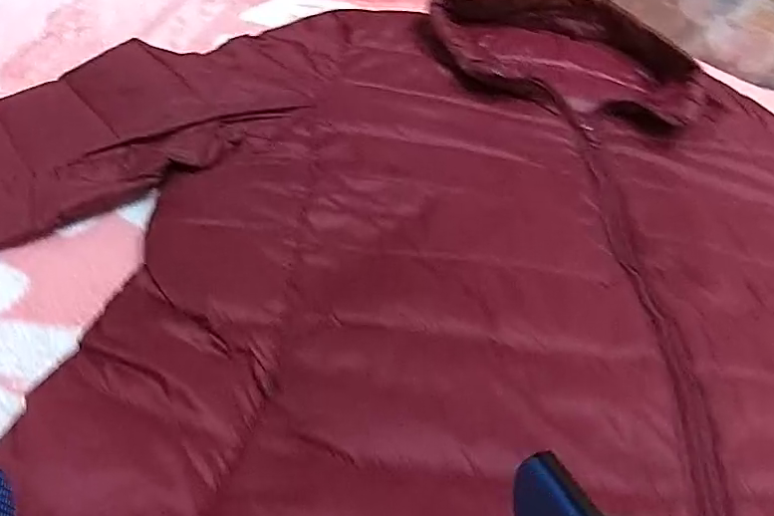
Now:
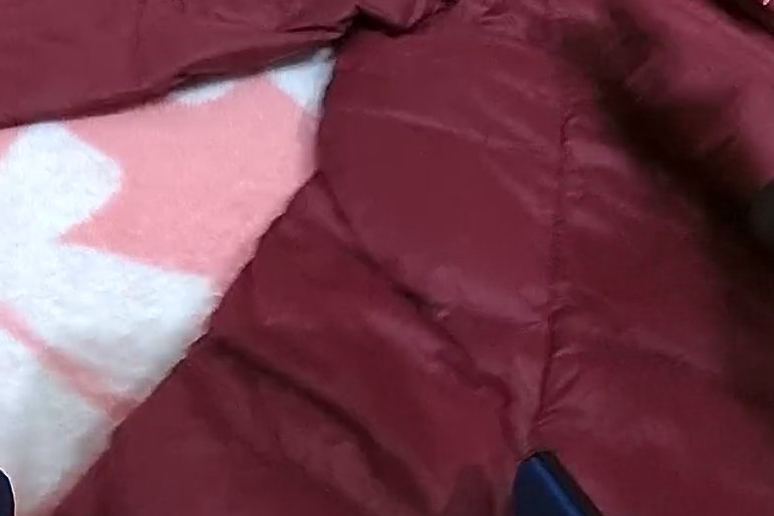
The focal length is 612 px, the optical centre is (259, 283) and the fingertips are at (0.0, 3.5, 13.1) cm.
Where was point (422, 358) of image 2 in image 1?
[201, 346]
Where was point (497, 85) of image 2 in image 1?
[261, 190]
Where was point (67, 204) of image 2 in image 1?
out of view
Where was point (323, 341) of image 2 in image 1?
[140, 343]
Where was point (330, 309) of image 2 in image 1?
[145, 328]
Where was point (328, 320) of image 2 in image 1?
[143, 333]
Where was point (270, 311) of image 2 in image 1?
[111, 331]
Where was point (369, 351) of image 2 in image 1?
[168, 346]
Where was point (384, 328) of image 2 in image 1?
[177, 334]
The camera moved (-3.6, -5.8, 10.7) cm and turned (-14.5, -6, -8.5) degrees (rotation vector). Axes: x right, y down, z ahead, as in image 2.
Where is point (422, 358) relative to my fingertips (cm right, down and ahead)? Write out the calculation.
In image 1: (201, 346)
Lens distortion: small
Corrected for the turn = (201, 346) rotated by (14.5, 6, 8.5) degrees = (268, 186)
Disparity in y = 186 − 358 = -172 px
Pixels from centre = 186 − 283 = -97 px
Depth = (focal length × move down − pixels from centre × move ahead) ÷ disparity = (612 × (-5.8) − (-97) × 10.7) ÷ (-172) = (-3549.6 − (-1037.9)) ÷ (-172) = -2511.7 ÷ (-172) = 14.6 cm
Right of the camera = (x − centre x) × depth ÷ focal length = (422 − 259) × 14.6 ÷ 612 = 3.9 cm
Down from the camera = (y − centre y) × depth ÷ focal length = (358 − 283) × 14.6 ÷ 612 = 1.8 cm
From the fingertips = (right, down, depth) − fingertips = (3.9, 1.8, 14.6) − (0.0, 3.5, 13.1) = (3.9, -1.7, 1.5) cm
Is that point where the fingertips would close? no
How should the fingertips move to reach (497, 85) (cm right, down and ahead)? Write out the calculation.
In image 1: (261, 190)
Lens distortion: too large to triangulate
Estimated depth ≈ 19.8 cm
Right of the camera ≈ 8.5 cm
Down from the camera ≈ -7.1 cm
From the fingertips = (right, down, depth) − fingertips = (8.5, -7.1, 19.8) − (0.0, 3.5, 13.1) = (8.5, -10.6, 6.7) cm
Is that point where the fingertips would close? no
